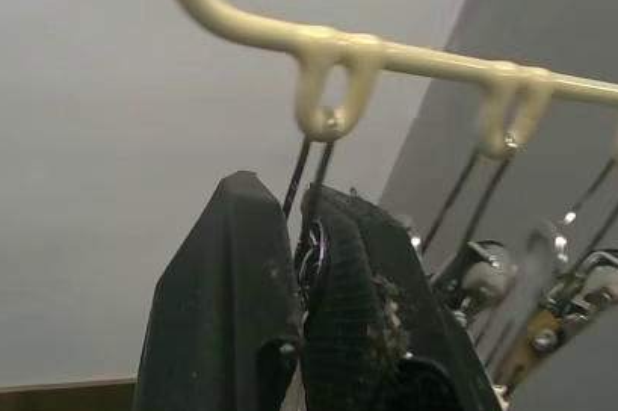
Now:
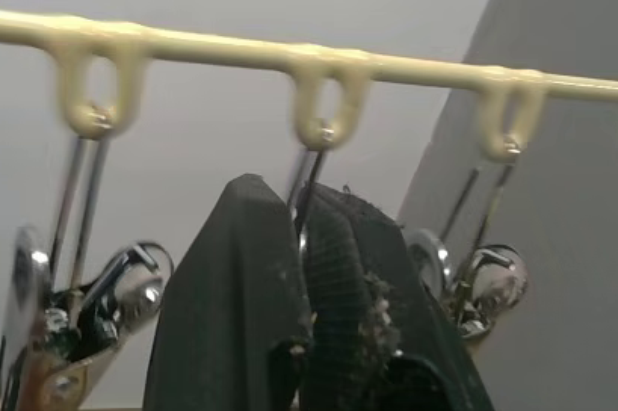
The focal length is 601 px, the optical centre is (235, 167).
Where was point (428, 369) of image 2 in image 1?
on the gripper
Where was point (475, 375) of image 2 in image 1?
on the gripper
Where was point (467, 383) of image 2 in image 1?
on the gripper
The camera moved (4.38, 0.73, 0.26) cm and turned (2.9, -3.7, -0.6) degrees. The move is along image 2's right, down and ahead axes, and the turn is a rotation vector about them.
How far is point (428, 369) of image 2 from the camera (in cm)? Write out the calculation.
In image 1: it moves with the camera, so can't triangulate
Depth ≈ 6.4 cm
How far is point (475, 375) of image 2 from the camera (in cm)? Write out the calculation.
In image 1: it moves with the camera, so can't triangulate
Depth ≈ 6.7 cm
